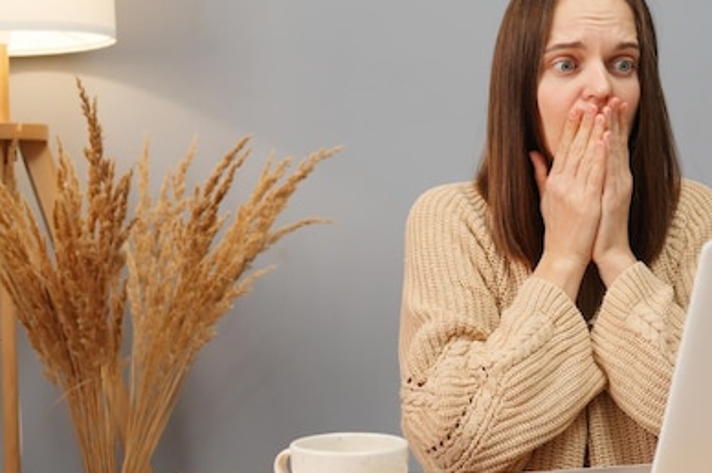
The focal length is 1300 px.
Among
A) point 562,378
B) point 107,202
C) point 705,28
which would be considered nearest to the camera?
point 562,378

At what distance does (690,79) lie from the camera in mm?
2453

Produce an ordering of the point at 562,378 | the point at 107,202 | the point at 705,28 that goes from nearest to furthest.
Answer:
the point at 562,378 → the point at 107,202 → the point at 705,28

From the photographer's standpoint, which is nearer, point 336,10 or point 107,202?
point 107,202

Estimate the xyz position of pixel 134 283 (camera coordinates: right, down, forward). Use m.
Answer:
(-0.36, 0.08, 2.13)

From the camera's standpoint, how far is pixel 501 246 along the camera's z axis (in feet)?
5.56

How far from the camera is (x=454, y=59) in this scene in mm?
2479

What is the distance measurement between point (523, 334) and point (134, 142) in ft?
4.16

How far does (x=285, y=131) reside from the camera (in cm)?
248

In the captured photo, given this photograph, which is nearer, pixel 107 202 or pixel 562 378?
pixel 562 378

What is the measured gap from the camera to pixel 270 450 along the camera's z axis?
98.6 inches

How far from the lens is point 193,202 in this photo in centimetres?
214

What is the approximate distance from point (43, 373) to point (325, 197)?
2.01ft

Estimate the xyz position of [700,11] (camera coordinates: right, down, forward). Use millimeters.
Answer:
(657, -429, 2449)

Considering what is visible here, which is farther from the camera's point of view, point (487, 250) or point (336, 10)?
point (336, 10)

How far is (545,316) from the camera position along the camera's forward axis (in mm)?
1467

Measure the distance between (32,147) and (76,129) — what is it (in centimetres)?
20

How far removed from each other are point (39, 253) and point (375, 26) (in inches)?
31.2

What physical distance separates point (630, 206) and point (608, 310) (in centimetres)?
30

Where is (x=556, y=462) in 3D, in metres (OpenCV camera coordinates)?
(0.24, 0.27, 1.56)

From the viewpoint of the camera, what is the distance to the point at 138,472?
7.14ft

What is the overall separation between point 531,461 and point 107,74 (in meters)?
1.30

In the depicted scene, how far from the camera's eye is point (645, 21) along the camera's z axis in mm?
1755
